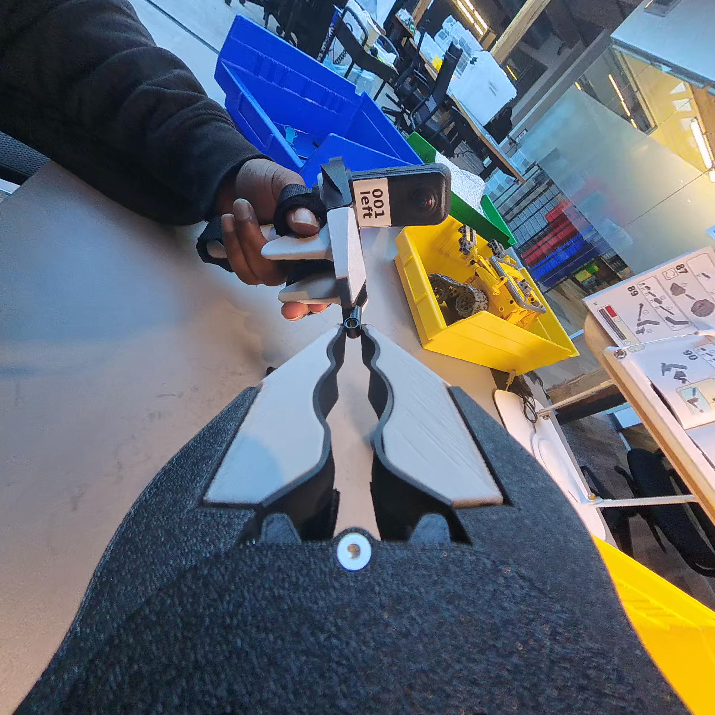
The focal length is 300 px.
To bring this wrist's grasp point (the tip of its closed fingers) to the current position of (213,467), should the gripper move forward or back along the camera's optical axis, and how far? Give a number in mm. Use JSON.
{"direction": "back", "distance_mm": 83}

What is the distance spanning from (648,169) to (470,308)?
200.33 inches

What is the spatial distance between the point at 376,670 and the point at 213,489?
4.4 cm

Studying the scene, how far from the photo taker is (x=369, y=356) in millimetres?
126

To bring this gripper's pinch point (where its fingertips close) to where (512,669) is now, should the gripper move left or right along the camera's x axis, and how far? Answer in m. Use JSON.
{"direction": "right", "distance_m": 0.021}

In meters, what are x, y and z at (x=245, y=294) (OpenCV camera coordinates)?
(-0.108, -0.061, 0.290)

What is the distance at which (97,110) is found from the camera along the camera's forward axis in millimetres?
231

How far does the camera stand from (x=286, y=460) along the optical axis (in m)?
0.07

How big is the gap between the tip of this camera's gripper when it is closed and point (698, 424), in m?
0.41

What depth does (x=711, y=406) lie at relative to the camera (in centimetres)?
31.2

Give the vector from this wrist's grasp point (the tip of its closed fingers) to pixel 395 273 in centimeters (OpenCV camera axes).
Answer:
(6.2, -12.3, 34.1)

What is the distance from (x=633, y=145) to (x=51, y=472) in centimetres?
587.2

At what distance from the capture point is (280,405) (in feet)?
0.29

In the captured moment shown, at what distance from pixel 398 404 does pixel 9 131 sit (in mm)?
372

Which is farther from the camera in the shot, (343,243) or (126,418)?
(126,418)

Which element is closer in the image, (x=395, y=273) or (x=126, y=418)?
(x=126, y=418)

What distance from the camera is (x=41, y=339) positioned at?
0.592ft

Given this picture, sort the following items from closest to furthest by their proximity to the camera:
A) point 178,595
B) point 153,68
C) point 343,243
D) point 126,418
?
point 178,595, point 343,243, point 126,418, point 153,68

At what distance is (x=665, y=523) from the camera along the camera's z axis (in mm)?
1412

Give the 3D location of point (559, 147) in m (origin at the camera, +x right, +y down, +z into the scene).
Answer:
(3.118, -3.233, 4.622)

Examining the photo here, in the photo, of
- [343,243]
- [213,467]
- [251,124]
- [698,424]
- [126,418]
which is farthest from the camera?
[251,124]

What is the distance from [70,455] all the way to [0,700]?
93mm

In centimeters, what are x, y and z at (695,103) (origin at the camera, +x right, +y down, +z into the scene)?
(406.4, -306.0, 361.1)

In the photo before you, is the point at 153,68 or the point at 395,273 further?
the point at 395,273

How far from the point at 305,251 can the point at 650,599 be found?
0.43 metres

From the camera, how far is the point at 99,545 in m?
0.15

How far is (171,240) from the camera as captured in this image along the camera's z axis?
0.893ft
